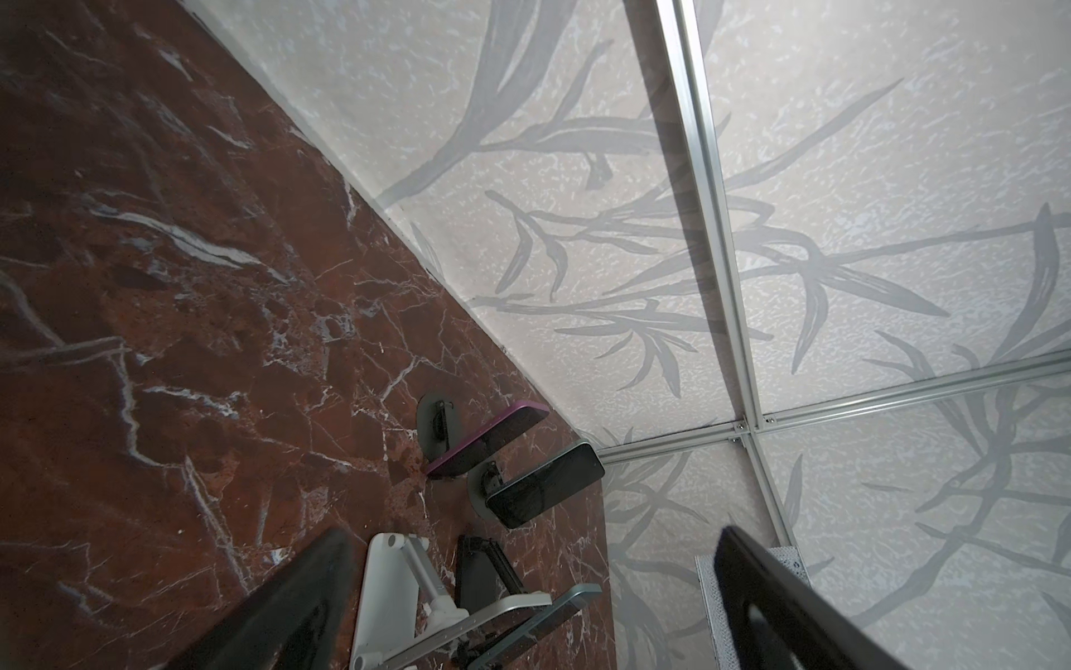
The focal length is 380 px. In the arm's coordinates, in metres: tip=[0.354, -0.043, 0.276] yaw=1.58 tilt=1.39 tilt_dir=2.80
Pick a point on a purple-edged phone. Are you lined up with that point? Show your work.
Purple-edged phone: pixel (526, 412)
Going straight down, the gripper lands at: (65, 623)
Offset right in the picture: about 0.220 m
Offset up in the picture: about 0.181 m
Picture right, in the arm's axes = (cos(yaw), sin(yaw)) = (cos(1.58), sin(1.58)) = (-0.009, 1.000)
Picture up, in the arm's axes = (-sin(yaw), cos(yaw)) = (-1.000, -0.009)
Move = offset right * picture right + offset up * picture up = 0.220 * (-0.009, 1.000) + 0.181 * (-1.000, -0.009) = (-0.183, 0.218) m
New position = tip + move = (0.354, -0.043) + (-0.183, 0.218) = (0.171, 0.175) m
Distance to move = sqrt((-0.183)^2 + 0.218^2) = 0.285 m
Lined up (within 0.02 m)? 0.285 >= 0.02, so no
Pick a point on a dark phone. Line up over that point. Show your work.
Dark phone: pixel (522, 498)
Going straight down, the gripper lands at: (65, 623)
Offset right in the picture: about 0.326 m
Offset up in the picture: about 0.139 m
Picture right, in the arm's axes = (cos(yaw), sin(yaw)) = (cos(1.58), sin(1.58)) = (-0.009, 1.000)
Picture up, in the arm's axes = (-sin(yaw), cos(yaw)) = (-1.000, -0.009)
Move = offset right * picture right + offset up * picture up = 0.326 * (-0.009, 1.000) + 0.139 * (-1.000, -0.009) = (-0.142, 0.325) m
New position = tip + move = (0.354, -0.043) + (-0.142, 0.325) = (0.212, 0.282) m
Distance to move = sqrt((-0.142)^2 + 0.325^2) = 0.355 m
Lined up before moving (within 0.02 m)? 0.355 >= 0.02, so no
